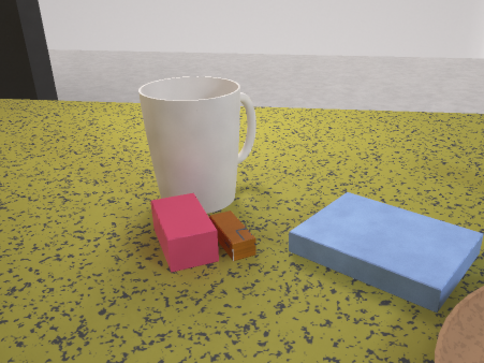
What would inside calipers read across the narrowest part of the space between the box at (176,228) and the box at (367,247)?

About 6 centimetres.

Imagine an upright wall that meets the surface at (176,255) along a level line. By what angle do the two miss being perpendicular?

About 90°.

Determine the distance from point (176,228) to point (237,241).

About 5 centimetres.

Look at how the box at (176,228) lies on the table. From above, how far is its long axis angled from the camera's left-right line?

About 71°.

